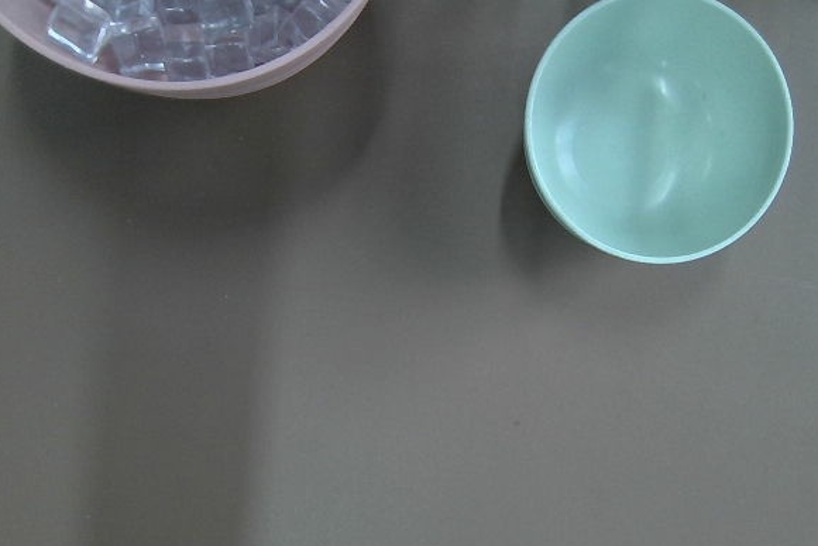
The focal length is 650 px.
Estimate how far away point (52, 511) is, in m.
0.357
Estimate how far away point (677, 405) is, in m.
0.382
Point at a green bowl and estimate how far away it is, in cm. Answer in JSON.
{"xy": [659, 122], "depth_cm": 36.8}
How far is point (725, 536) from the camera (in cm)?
38.6
